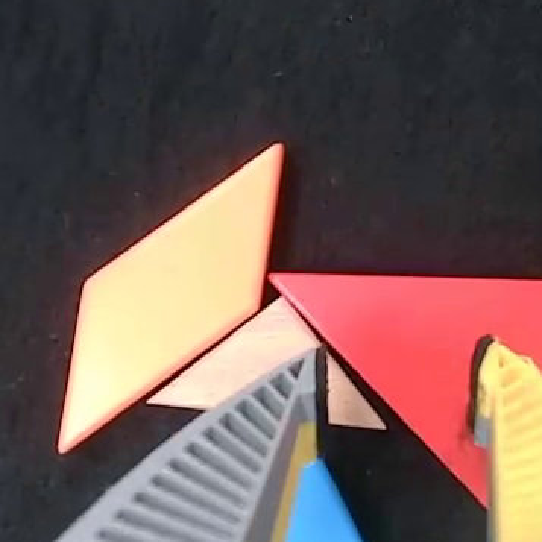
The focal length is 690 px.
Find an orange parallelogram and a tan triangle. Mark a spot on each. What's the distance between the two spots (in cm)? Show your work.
Orange parallelogram: at (172, 298), depth ≈ 13.6 cm
Tan triangle: at (255, 360), depth ≈ 13.8 cm
Difference in the image plane ≈ 2.0 cm
Depth difference = 13.8 − 13.6 = 0.2 cm
Straight-line distance = √(difference in the image plane² + depth difference²) = √(2.0² + 0.2²) = 2.0 cm
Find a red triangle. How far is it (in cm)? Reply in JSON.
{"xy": [498, 327], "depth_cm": 14.2}
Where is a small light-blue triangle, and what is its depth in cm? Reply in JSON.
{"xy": [331, 535], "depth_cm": 13.7}
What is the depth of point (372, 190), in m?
0.15
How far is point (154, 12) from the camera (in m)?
0.15
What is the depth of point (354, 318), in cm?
14.0
